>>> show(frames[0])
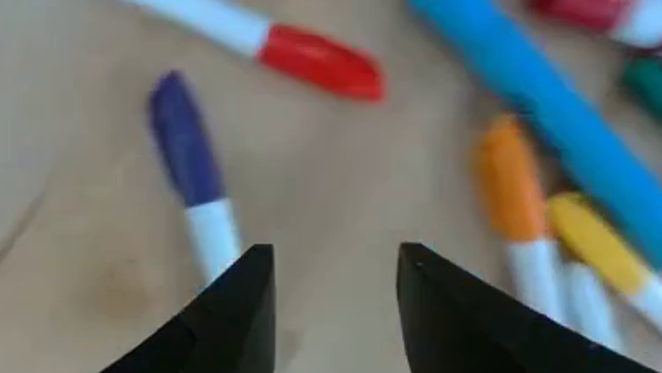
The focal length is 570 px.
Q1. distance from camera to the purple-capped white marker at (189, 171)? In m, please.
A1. Estimated at 0.156 m.

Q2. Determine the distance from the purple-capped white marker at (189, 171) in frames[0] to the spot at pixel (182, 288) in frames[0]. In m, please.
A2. Looks like 0.035 m.

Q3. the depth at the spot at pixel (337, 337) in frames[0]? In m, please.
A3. Its depth is about 0.171 m.

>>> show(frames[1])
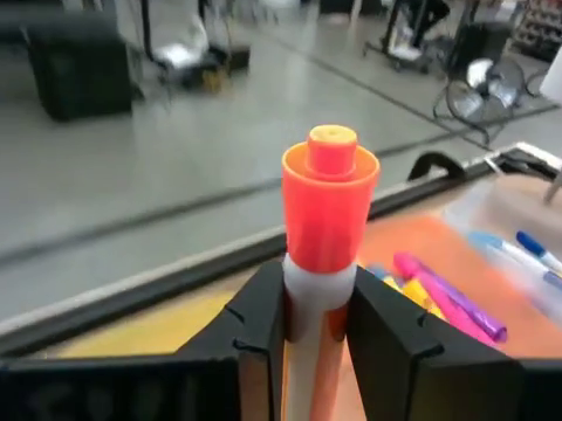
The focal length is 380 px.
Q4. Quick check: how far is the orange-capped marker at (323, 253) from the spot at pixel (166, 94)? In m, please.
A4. ~2.935 m

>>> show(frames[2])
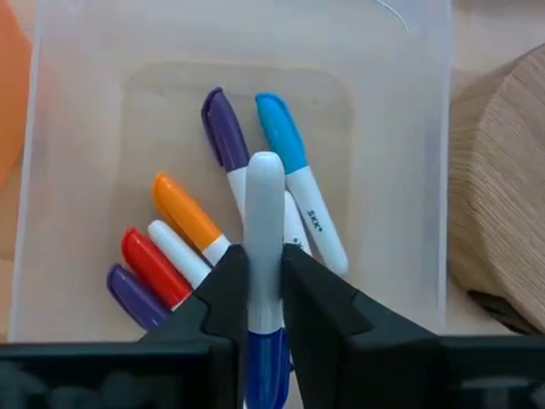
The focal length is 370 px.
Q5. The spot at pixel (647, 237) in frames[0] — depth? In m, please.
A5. The camera is 0.173 m from the spot at pixel (647, 237) in frames[0].

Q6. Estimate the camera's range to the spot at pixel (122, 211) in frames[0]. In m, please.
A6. About 0.159 m.

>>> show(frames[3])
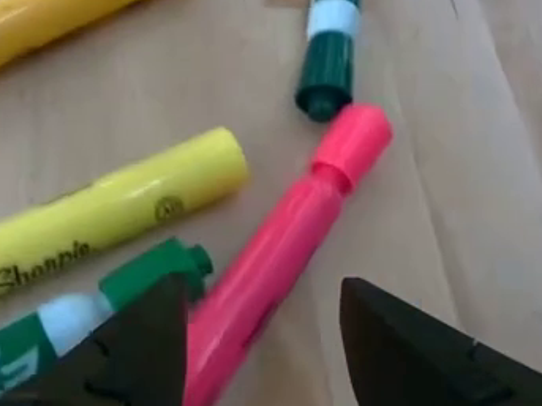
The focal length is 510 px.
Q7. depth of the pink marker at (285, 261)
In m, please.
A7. Looks like 0.140 m.

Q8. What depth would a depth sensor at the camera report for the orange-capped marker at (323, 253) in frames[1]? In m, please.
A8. That's 0.079 m.

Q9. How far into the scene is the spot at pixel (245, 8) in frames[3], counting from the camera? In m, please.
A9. Around 0.184 m.

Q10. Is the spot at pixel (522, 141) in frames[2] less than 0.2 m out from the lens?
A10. Yes

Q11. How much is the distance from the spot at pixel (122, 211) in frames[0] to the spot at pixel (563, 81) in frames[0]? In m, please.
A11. roughly 0.132 m

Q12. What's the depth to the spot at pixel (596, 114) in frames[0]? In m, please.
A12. I'd say 0.168 m.

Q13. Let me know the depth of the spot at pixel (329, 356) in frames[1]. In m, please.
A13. The depth is 0.096 m.

